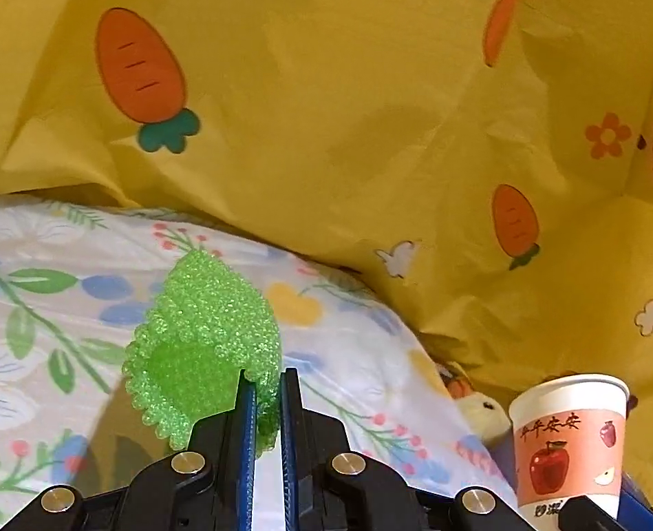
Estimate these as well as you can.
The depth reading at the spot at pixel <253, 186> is 439 millimetres.
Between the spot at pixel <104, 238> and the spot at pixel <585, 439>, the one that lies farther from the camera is the spot at pixel <104, 238>.
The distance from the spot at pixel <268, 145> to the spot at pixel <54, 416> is 320 millimetres.
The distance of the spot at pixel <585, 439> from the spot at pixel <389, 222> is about 321 millimetres.
